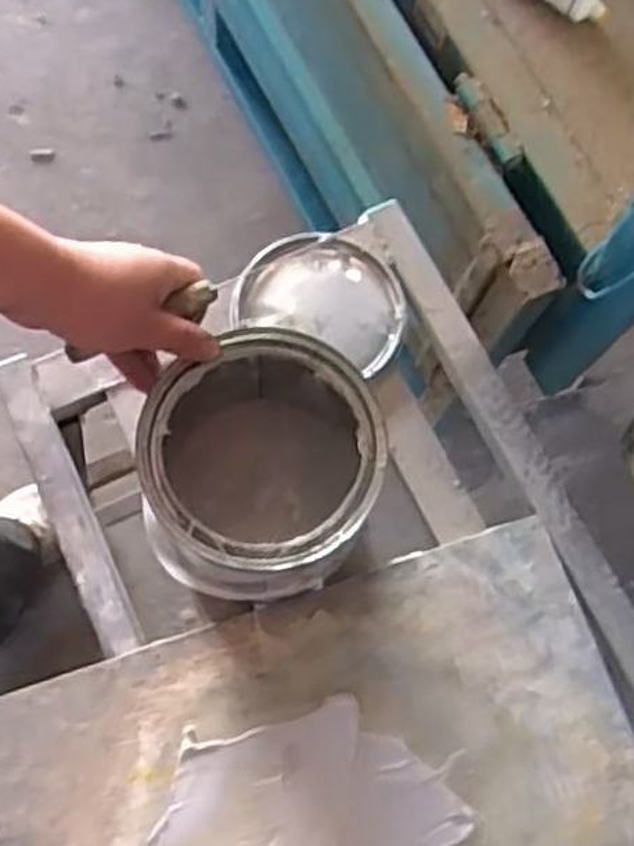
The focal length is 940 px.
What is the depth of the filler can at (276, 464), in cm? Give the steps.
Opposite edges: (259, 325), (259, 604)
Physical size ≈ 19.8 cm
Apparent size = 604 - 325 = 279 px
Depth = focal length × physical size / apparent size = 940 × 19.8 / 279 = 66.7 cm
